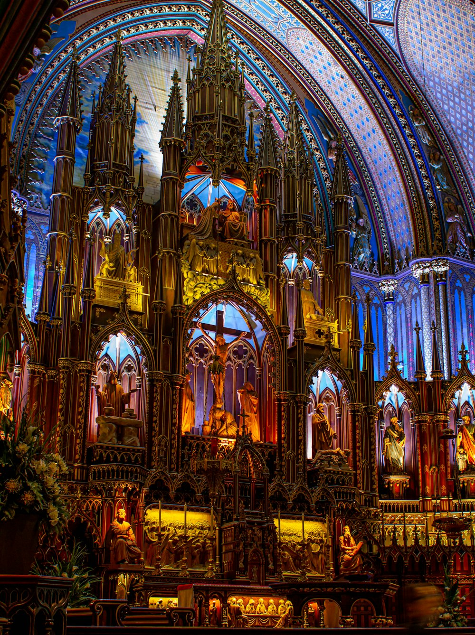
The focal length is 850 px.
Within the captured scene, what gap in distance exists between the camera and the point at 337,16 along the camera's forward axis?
34625 millimetres

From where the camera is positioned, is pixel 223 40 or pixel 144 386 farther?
pixel 223 40

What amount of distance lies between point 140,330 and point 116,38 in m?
13.0

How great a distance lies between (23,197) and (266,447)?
1223cm

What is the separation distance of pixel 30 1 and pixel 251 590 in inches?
598

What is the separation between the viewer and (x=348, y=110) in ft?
119

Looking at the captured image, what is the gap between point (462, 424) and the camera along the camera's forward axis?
97.5ft

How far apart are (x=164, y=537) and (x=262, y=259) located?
10.7 meters

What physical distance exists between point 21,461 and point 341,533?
55.3ft

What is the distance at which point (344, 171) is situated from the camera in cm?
3350

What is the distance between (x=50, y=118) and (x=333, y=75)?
1222 cm

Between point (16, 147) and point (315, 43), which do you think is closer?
point (16, 147)

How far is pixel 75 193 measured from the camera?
92.5ft

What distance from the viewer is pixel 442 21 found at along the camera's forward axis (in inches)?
1345

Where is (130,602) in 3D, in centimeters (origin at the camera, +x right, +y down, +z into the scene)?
(-277, 738, 2197)

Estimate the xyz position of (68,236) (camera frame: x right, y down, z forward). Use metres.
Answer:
(-5.38, -2.58, 27.08)

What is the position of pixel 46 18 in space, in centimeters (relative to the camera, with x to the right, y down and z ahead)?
(-288, -452, 1282)

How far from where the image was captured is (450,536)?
25.9m

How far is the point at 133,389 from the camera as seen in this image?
85.7 ft

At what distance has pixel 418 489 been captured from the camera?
28.9m

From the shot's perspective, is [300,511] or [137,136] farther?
[137,136]
